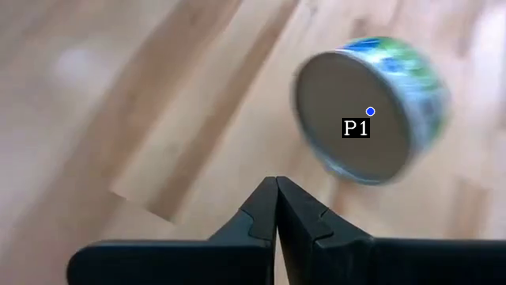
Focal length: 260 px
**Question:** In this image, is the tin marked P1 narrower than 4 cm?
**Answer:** nope

